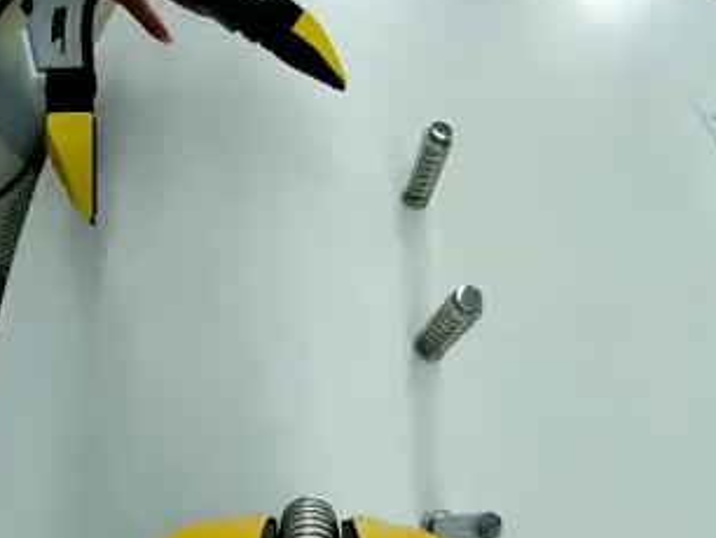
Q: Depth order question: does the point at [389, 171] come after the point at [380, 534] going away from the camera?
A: Yes.
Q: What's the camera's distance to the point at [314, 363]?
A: 23.3 cm.
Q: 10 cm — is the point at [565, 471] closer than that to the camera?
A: No.
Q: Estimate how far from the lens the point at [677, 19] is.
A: 53.3 cm.
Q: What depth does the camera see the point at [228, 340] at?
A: 23.2 cm.
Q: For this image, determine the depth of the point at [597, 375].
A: 25.4 cm.
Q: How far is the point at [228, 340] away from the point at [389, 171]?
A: 14.0 cm.
